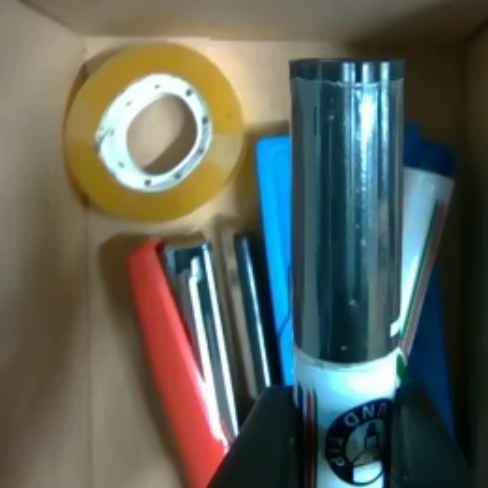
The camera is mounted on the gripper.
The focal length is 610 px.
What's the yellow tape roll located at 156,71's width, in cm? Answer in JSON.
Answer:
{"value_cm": 5.7}
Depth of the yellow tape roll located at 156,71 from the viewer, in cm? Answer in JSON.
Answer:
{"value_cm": 18.7}
